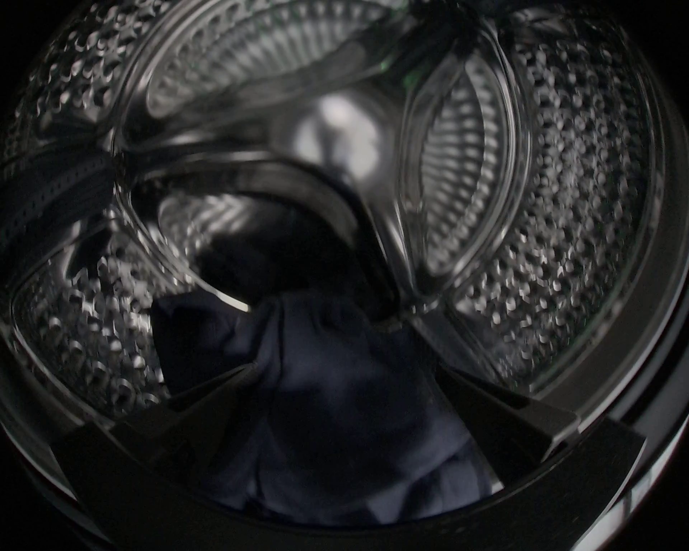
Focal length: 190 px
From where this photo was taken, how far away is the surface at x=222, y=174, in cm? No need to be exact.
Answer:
13 cm
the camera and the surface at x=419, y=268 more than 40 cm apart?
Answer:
no
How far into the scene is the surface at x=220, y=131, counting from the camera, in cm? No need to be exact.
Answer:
11 cm
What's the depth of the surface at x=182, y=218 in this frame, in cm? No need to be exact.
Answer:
15 cm
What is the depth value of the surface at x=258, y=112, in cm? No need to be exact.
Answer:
10 cm
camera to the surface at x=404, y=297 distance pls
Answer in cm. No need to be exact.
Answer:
23 cm
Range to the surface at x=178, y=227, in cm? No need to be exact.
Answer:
15 cm
